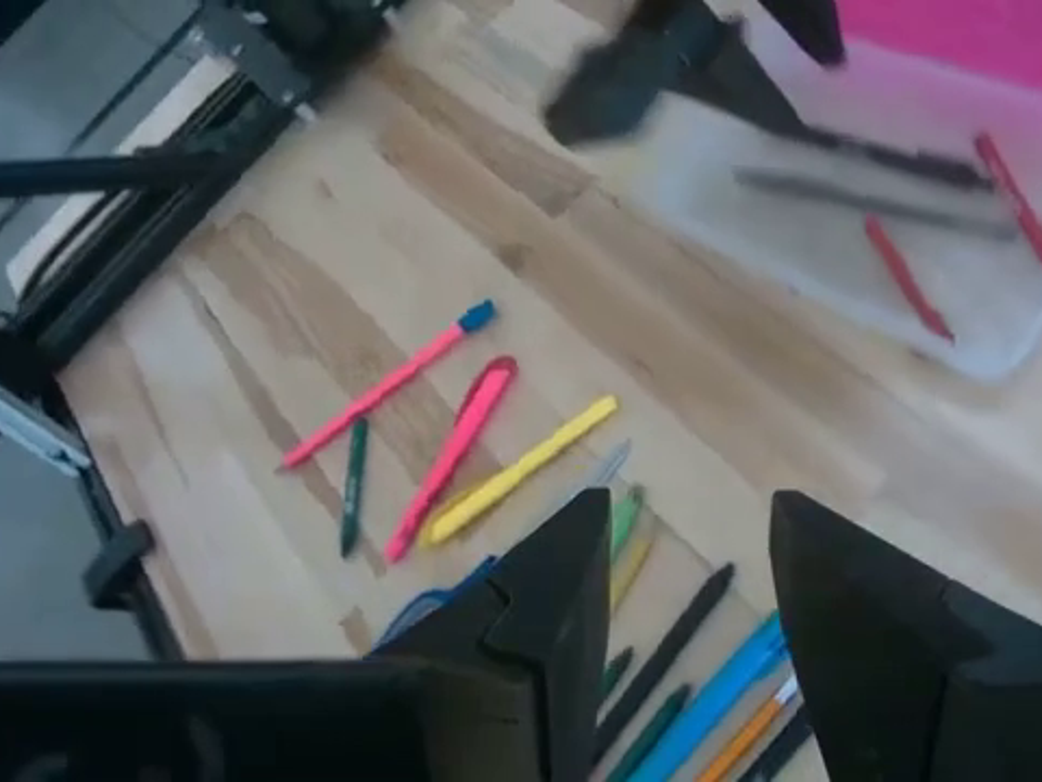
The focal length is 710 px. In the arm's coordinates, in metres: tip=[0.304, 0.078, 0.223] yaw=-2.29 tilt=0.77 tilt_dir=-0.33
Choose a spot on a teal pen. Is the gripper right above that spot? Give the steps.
Teal pen: pixel (760, 652)
Where the gripper would land: (829, 607)
Offset right in the picture ~ -0.031 m
Offset up in the picture ~ -0.019 m
Picture right, in the arm's axes = (cos(yaw), sin(yaw)) = (cos(-2.29), sin(-2.29)) = (-0.659, -0.752)
Picture up, in the arm's axes = (-sin(yaw), cos(yaw)) = (0.752, -0.659)
Move = offset right * picture right + offset up * picture up = -0.031 * (-0.659, -0.752) + (-0.019) * (0.752, -0.659) = (0.006, 0.036) m
Goal = tip + move = (0.304, 0.078) + (0.006, 0.036) = (0.310, 0.114) m
Distance to move = sqrt(0.006**2 + 0.036**2) = 0.036 m
Lined up (within 0.02 m)? 0.036 >= 0.02, so no
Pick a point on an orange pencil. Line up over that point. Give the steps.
Orange pencil: pixel (769, 709)
Where the gripper would land: (829, 607)
Offset right in the picture ~ -0.030 m
Offset up in the picture ~ -0.043 m
Picture right, in the arm's axes = (cos(yaw), sin(yaw)) = (cos(-2.29), sin(-2.29)) = (-0.659, -0.752)
Picture up, in the arm's axes = (-sin(yaw), cos(yaw)) = (0.752, -0.659)
Move = offset right * picture right + offset up * picture up = -0.030 * (-0.659, -0.752) + (-0.043) * (0.752, -0.659) = (-0.013, 0.051) m
Goal = tip + move = (0.304, 0.078) + (-0.013, 0.051) = (0.291, 0.129) m
Distance to move = sqrt((-0.013)**2 + 0.051**2) = 0.053 m
Lined up before the move (within 0.02 m)? 0.053 >= 0.02, so no
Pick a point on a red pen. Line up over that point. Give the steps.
Red pen: pixel (489, 387)
Where the gripper would land: (829, 607)
Offset right in the picture ~ -0.184 m
Offset up in the picture ~ 0.128 m
Picture right, in the arm's axes = (cos(yaw), sin(yaw)) = (cos(-2.29), sin(-2.29)) = (-0.659, -0.752)
Picture up, in the arm's axes = (-sin(yaw), cos(yaw)) = (0.752, -0.659)
Move = offset right * picture right + offset up * picture up = -0.184 * (-0.659, -0.752) + 0.128 * (0.752, -0.659) = (0.218, 0.054) m
Goal = tip + move = (0.304, 0.078) + (0.218, 0.054) = (0.522, 0.132) m
Distance to move = sqrt(0.218**2 + 0.054**2) = 0.225 m
Lined up before the move (within 0.02 m)? 0.225 >= 0.02, so no
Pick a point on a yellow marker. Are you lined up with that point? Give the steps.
Yellow marker: pixel (500, 485)
Where the gripper would land: (829, 607)
Offset right in the picture ~ -0.173 m
Offset up in the picture ~ 0.068 m
Picture right, in the arm's axes = (cos(yaw), sin(yaw)) = (cos(-2.29), sin(-2.29)) = (-0.659, -0.752)
Picture up, in the arm's axes = (-sin(yaw), cos(yaw)) = (0.752, -0.659)
Move = offset right * picture right + offset up * picture up = -0.173 * (-0.659, -0.752) + 0.068 * (0.752, -0.659) = (0.165, 0.085) m
Goal = tip + move = (0.304, 0.078) + (0.165, 0.085) = (0.469, 0.163) m
Distance to move = sqrt(0.165**2 + 0.085**2) = 0.186 m
Lined up (within 0.02 m)? 0.186 >= 0.02, so no
